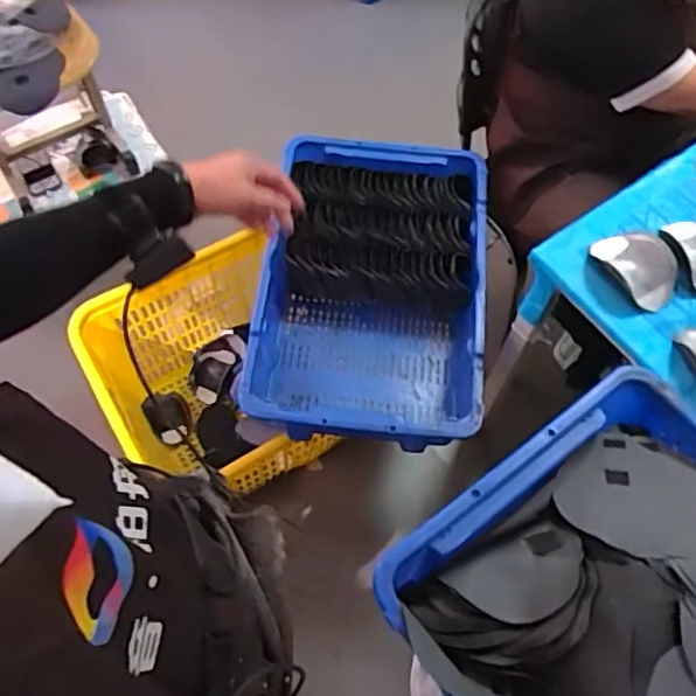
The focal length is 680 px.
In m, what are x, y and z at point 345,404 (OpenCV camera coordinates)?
(-0.006, 0.115, 1.382)

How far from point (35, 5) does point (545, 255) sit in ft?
4.14

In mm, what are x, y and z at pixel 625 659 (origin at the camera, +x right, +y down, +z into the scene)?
(277, 311, 682)

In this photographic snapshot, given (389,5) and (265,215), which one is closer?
(265,215)

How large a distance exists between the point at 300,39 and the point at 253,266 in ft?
3.18

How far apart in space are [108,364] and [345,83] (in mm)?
1152

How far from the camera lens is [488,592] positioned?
733mm

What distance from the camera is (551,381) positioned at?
170.3 cm

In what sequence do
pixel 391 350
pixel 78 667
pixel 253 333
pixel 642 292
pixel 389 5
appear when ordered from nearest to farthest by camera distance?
pixel 78 667 → pixel 642 292 → pixel 253 333 → pixel 391 350 → pixel 389 5

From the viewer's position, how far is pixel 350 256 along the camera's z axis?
1.38 m

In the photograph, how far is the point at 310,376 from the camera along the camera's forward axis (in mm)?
1407

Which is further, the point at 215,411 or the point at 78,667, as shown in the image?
the point at 215,411

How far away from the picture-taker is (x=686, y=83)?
1233 mm

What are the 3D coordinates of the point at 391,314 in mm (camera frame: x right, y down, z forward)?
(93, -71, 1454)

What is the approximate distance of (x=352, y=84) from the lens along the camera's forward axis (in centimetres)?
210.8

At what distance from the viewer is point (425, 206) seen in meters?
1.45

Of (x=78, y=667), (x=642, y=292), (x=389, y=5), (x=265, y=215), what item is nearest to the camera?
(x=78, y=667)

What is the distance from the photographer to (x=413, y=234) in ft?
4.60

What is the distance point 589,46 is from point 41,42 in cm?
117.0

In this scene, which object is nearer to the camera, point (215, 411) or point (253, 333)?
point (253, 333)

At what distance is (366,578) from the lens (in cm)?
154.5

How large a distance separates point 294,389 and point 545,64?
807mm

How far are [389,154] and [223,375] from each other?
0.73 m
